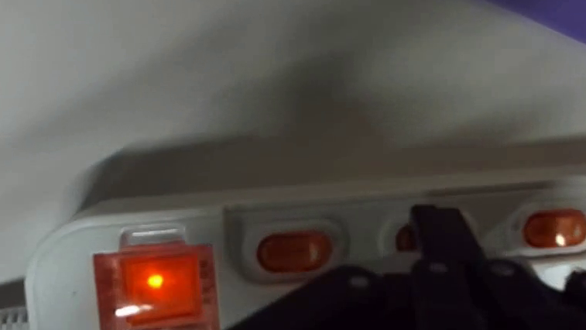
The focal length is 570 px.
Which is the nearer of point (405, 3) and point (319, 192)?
point (319, 192)

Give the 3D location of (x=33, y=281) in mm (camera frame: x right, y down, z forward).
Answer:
(-69, 31, 158)

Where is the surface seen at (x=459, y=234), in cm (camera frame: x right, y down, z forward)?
(4.3, 1.8, 14.5)

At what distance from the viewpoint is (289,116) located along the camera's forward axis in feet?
0.655

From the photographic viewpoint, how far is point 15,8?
19.0cm

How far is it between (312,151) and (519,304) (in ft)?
0.351

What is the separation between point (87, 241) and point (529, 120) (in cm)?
15.6

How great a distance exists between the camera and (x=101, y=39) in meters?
0.193

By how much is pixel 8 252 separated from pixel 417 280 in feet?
0.472

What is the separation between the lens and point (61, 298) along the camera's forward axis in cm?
15.8

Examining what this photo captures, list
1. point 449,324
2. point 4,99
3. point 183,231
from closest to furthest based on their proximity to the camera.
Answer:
point 449,324, point 183,231, point 4,99

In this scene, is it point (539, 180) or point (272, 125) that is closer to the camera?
point (539, 180)

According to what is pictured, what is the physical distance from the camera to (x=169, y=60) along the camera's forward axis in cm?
19.5

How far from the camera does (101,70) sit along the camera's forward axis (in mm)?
194

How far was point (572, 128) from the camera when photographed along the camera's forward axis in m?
0.208

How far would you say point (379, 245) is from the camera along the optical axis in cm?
16.4

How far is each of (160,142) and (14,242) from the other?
5.8 centimetres

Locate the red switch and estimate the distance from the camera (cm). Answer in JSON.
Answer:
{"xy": [158, 296], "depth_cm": 15.9}
